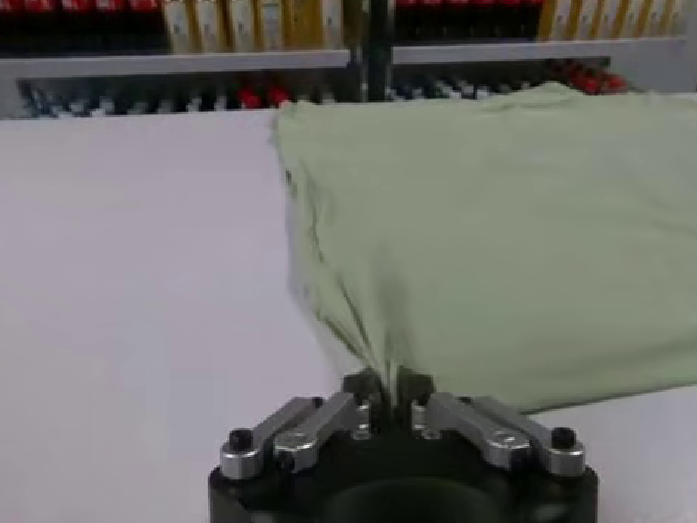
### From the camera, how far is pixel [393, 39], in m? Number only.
1.246

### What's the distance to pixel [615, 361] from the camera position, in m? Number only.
0.259

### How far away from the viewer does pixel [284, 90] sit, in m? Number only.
1.326

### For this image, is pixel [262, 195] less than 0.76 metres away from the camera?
Yes.

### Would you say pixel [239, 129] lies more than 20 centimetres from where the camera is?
Yes.

